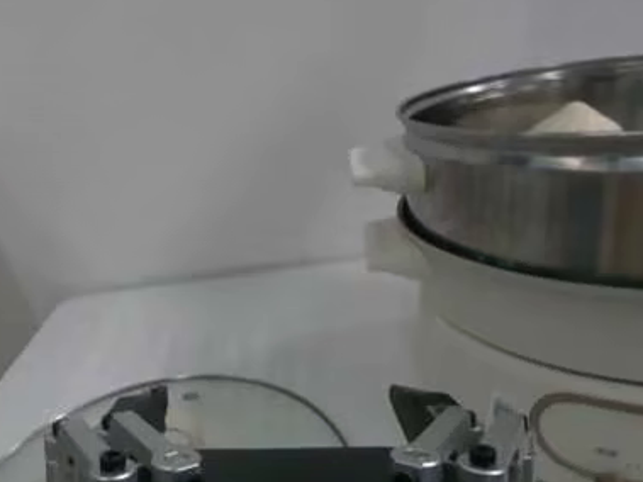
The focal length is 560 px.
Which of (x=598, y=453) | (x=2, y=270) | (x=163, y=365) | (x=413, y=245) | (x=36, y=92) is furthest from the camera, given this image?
(x=2, y=270)

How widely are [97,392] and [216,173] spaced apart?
0.302 meters

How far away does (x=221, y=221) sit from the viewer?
0.700m

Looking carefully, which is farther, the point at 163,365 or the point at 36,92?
the point at 36,92

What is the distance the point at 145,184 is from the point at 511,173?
497mm

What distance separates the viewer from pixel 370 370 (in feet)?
1.611

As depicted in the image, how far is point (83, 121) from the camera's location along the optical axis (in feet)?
2.115

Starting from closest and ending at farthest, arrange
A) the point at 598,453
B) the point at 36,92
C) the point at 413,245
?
the point at 598,453
the point at 413,245
the point at 36,92

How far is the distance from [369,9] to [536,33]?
186 millimetres

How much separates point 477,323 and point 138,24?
49.9 centimetres

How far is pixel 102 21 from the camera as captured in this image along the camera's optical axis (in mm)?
612

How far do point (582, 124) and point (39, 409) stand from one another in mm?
503

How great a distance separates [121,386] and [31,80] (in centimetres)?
38.1

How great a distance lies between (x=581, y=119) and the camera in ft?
1.432

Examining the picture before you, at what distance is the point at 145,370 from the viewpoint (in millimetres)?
519

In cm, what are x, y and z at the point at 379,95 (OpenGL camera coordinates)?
(6.4, 16.7, -66.6)

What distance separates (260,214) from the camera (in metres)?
0.701

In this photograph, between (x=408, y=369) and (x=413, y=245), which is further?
(x=408, y=369)

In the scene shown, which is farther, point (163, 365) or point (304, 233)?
point (304, 233)

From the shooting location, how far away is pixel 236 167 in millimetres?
679

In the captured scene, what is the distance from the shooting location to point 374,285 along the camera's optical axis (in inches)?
25.51

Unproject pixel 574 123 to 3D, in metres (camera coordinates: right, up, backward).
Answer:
(0.183, 0.086, -0.437)

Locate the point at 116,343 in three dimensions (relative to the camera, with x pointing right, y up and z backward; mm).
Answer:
(-221, -110, -575)
